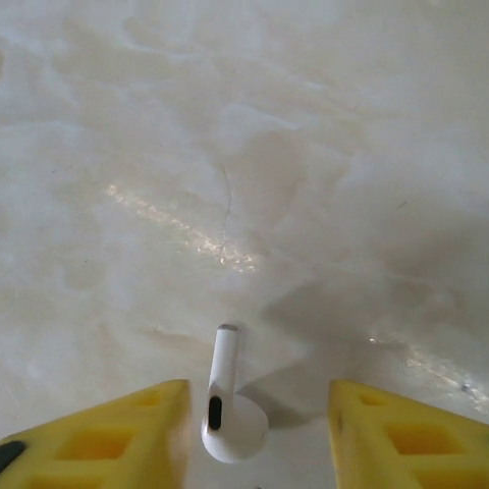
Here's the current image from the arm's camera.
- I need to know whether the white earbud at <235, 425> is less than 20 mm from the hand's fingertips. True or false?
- True.
